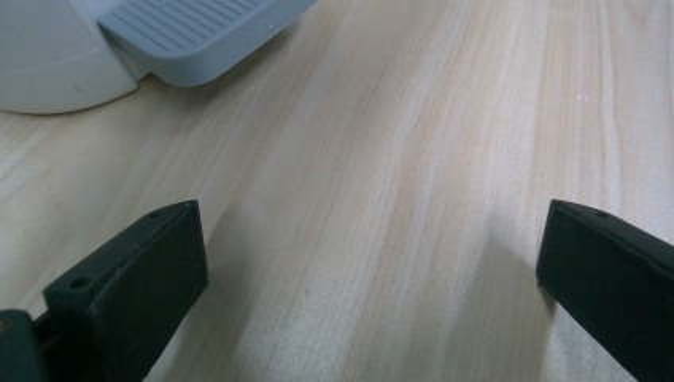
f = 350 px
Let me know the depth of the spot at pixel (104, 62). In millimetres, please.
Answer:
It's about 106 millimetres away.
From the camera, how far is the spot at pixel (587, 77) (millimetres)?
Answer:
About 131 millimetres from the camera.
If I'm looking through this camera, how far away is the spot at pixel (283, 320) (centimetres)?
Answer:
The camera is 8.9 centimetres from the spot at pixel (283, 320).
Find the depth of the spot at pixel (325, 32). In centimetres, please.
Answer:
It's roughly 14.0 centimetres from the lens.
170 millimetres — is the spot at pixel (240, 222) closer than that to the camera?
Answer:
yes
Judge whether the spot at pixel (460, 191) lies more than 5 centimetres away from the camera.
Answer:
yes
